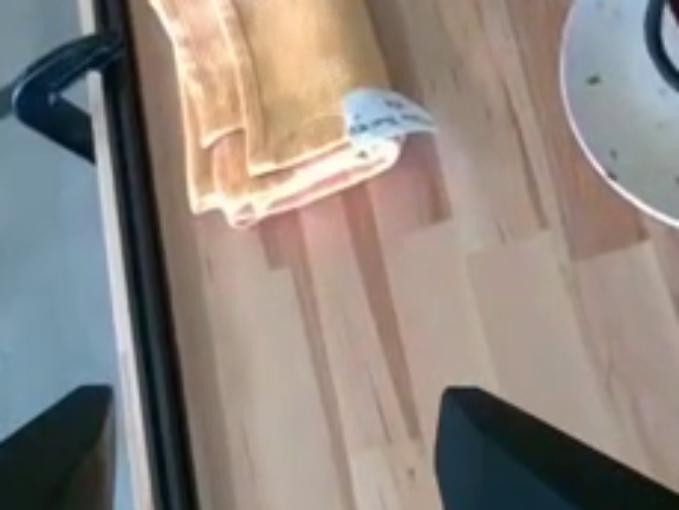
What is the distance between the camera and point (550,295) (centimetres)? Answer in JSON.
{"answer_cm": 50.7}
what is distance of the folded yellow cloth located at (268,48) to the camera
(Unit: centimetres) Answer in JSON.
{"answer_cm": 58.2}
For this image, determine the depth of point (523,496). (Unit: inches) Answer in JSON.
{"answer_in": 3.4}
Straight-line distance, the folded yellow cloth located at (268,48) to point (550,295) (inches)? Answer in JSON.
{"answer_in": 8.7}
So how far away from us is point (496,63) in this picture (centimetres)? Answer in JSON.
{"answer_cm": 55.3}
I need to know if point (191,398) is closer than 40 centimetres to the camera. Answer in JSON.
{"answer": false}
